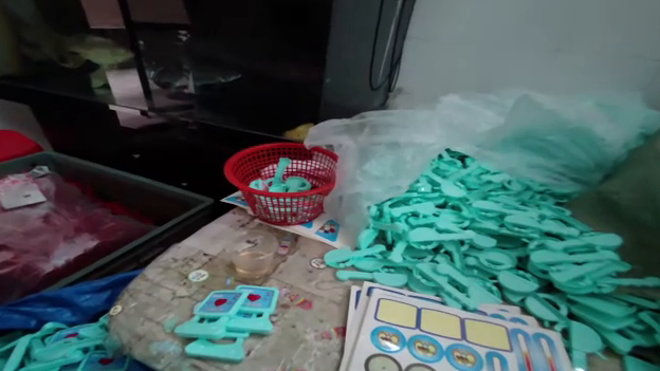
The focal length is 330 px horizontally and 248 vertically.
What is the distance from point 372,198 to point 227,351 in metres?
0.312

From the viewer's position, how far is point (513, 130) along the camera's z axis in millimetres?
583

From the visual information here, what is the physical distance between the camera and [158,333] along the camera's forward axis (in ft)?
1.104

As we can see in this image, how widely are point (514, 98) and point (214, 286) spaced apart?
0.558 meters

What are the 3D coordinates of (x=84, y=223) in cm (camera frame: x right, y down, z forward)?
(-65.3, 13.6, 83.0)

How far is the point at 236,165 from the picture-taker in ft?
1.691

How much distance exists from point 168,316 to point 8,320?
0.847 feet

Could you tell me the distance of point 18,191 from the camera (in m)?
0.822

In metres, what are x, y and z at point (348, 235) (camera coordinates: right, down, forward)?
(0.027, 0.108, 0.523)

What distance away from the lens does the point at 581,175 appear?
0.675 meters

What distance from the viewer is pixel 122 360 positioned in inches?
14.55

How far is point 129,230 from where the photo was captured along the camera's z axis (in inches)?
34.36

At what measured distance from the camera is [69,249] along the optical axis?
0.755m

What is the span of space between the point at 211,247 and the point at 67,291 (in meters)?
0.224

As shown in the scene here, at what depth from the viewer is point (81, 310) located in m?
0.453

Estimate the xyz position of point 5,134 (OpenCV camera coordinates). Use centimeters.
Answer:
(-155.1, -31.5, 152.6)

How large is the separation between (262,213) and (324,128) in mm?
208
